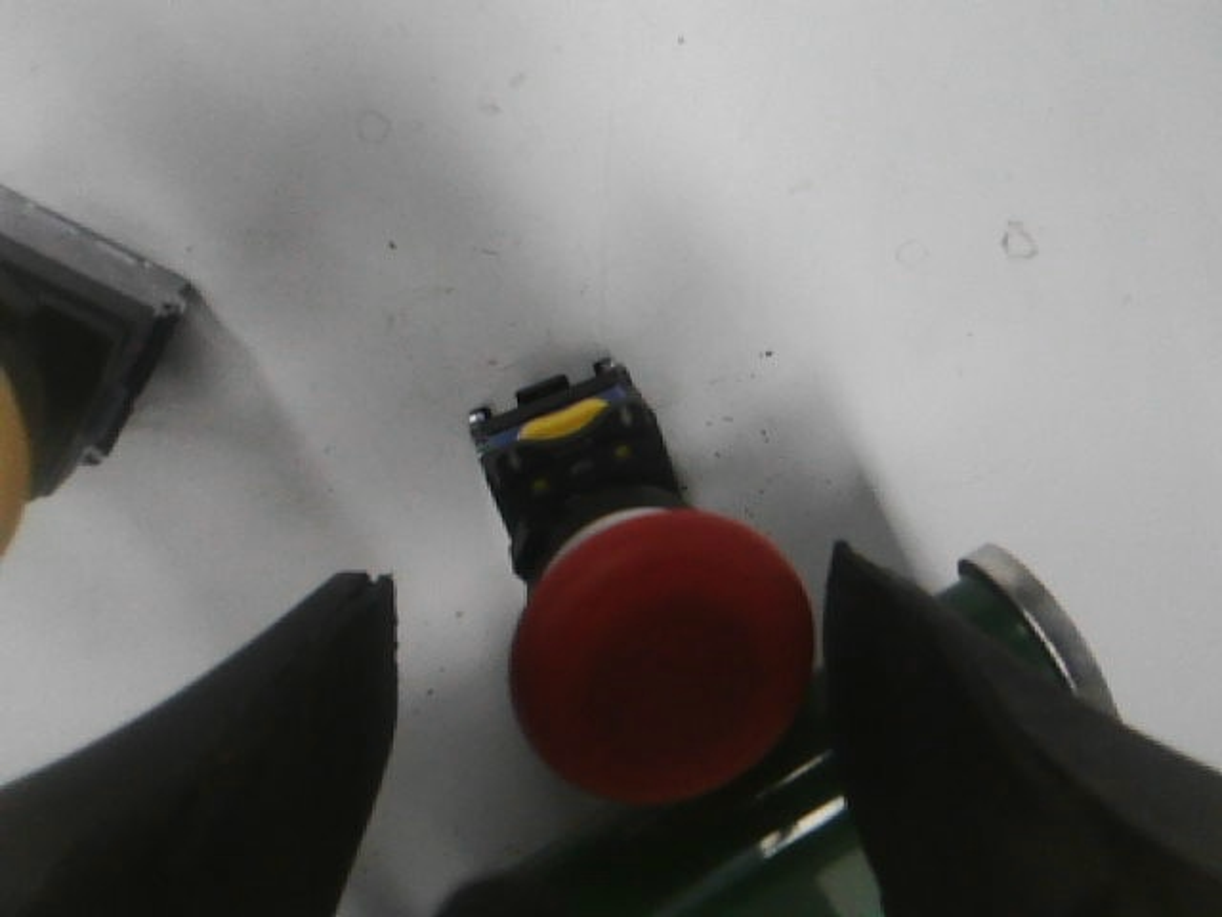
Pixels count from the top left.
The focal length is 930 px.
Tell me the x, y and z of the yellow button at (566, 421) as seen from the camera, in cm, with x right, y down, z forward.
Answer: (-0.7, 0.1, 14.5)
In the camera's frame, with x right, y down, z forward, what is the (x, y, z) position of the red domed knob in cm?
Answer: (0.6, 2.7, 11.3)
